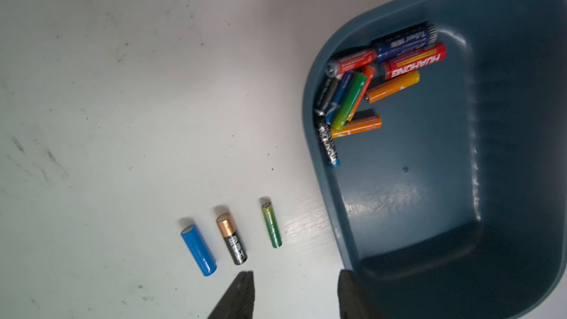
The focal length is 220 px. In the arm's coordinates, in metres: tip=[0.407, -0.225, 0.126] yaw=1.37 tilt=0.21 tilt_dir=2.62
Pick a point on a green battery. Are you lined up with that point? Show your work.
Green battery: at (359, 81)
Going straight down, the gripper lands at: (291, 180)
Error right in the picture ≈ 0.052 m
Error up in the picture ≈ 0.081 m
Picture right, in the arm's axes = (cos(yaw), sin(yaw)) = (cos(1.37), sin(1.37)) = (0.199, 0.980)
Picture up, in the arm's axes = (-sin(yaw), cos(yaw)) = (-0.980, 0.199)
Move = error right × picture right + error up × picture up = 0.052 × (0.199, 0.980) + 0.081 × (-0.980, 0.199) = (-0.069, 0.067) m
Target = tip + move = (0.407, -0.225) + (-0.069, 0.067) = (0.338, -0.158) m
Distance to move = √((-0.069)² + 0.067²) = 0.096 m
Lined up (within 0.02 m)? 0.096 ≥ 0.02, so no
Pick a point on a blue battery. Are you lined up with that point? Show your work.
Blue battery: at (191, 236)
Going straight down, the gripper lands at: (291, 180)
Error right in the picture ≈ -0.092 m
Error up in the picture ≈ -0.044 m
Picture right, in the arm's axes = (cos(yaw), sin(yaw)) = (cos(1.37), sin(1.37)) = (0.199, 0.980)
Picture up, in the arm's axes = (-sin(yaw), cos(yaw)) = (-0.980, 0.199)
Move = error right × picture right + error up × picture up = -0.092 × (0.199, 0.980) + (-0.044) × (-0.980, 0.199) = (0.025, -0.099) m
Target = tip + move = (0.407, -0.225) + (0.025, -0.099) = (0.432, -0.324) m
Distance to move = √(0.025² + (-0.099)²) = 0.102 m
Lined up (within 0.02 m)? 0.102 ≥ 0.02, so no
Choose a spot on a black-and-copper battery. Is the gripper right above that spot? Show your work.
Black-and-copper battery: at (226, 225)
Going straight down, the gripper lands at: (291, 180)
Error right in the picture ≈ -0.059 m
Error up in the picture ≈ -0.035 m
Picture right, in the arm's axes = (cos(yaw), sin(yaw)) = (cos(1.37), sin(1.37)) = (0.199, 0.980)
Picture up, in the arm's axes = (-sin(yaw), cos(yaw)) = (-0.980, 0.199)
Move = error right × picture right + error up × picture up = -0.059 × (0.199, 0.980) + (-0.035) × (-0.980, 0.199) = (0.023, -0.065) m
Target = tip + move = (0.407, -0.225) + (0.023, -0.065) = (0.430, -0.290) m
Distance to move = √(0.023² + (-0.065)²) = 0.069 m
Lined up (within 0.02 m)? 0.069 ≥ 0.02, so no
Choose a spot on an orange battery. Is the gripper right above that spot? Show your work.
Orange battery: at (407, 80)
Going straight down, the gripper lands at: (291, 180)
Error right in the picture ≈ 0.093 m
Error up in the picture ≈ 0.082 m
Picture right, in the arm's axes = (cos(yaw), sin(yaw)) = (cos(1.37), sin(1.37)) = (0.199, 0.980)
Picture up, in the arm's axes = (-sin(yaw), cos(yaw)) = (-0.980, 0.199)
Move = error right × picture right + error up × picture up = 0.093 × (0.199, 0.980) + 0.082 × (-0.980, 0.199) = (-0.062, 0.107) m
Target = tip + move = (0.407, -0.225) + (-0.062, 0.107) = (0.345, -0.118) m
Distance to move = √((-0.062)² + 0.107²) = 0.124 m
Lined up (within 0.02 m)? 0.124 ≥ 0.02, so no
